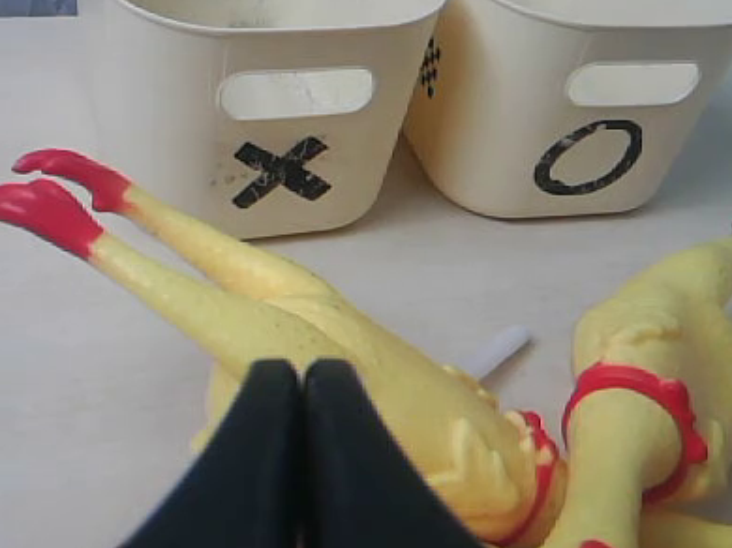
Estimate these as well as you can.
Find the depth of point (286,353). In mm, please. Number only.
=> 308
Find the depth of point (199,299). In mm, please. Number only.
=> 307
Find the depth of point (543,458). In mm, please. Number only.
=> 340
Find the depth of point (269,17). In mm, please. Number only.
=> 647
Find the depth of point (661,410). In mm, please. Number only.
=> 364
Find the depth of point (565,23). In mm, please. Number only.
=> 470
